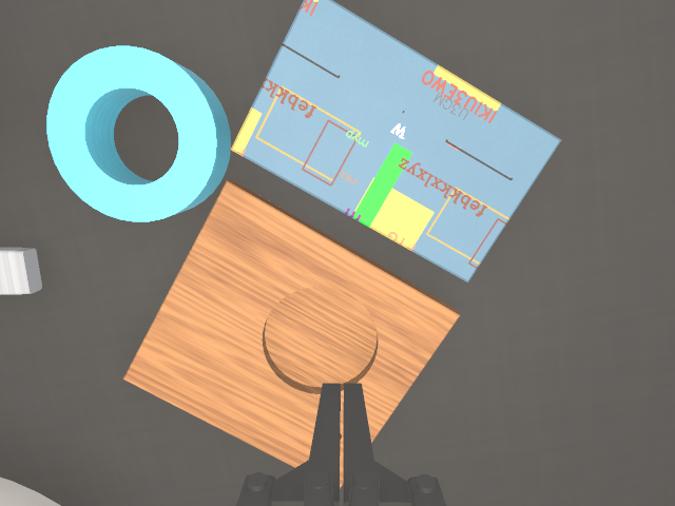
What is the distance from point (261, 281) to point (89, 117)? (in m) 0.082m
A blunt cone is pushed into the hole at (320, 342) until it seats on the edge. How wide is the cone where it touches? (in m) 0.046m
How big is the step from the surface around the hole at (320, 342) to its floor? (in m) 0.006m
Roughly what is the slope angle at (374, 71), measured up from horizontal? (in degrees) 0°
